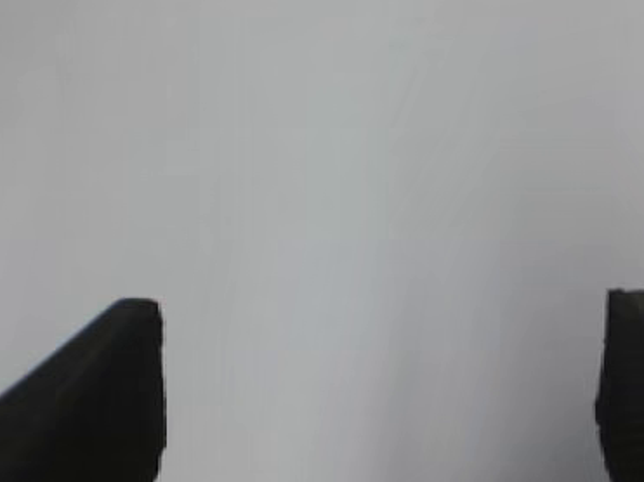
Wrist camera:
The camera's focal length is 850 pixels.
Could you estimate how far the spot at (6, 281) is from the camera?
A) 0.22 m B) 0.38 m
Answer: B
How far is the spot at (6, 281) located from the spot at (245, 286)?
A) 0.10 m B) 0.06 m
Answer: A
Is the spot at (384, 193) at less than 0.3 m from the camera?
A) Yes B) No
Answer: B
Report the depth value at the spot at (500, 127).
A) 0.21 m B) 0.39 m
Answer: B
what depth is the spot at (349, 132) at
A) 0.82 m B) 0.40 m C) 0.19 m D) 1.67 m
Answer: B
Determine the distance from the spot at (478, 273) to the spot at (4, 306).
A) 0.10 m B) 0.88 m C) 0.42 m D) 0.20 m
Answer: D
What distance is the spot at (245, 286) from the camera at?
A) 0.37 m B) 0.25 m
Answer: A
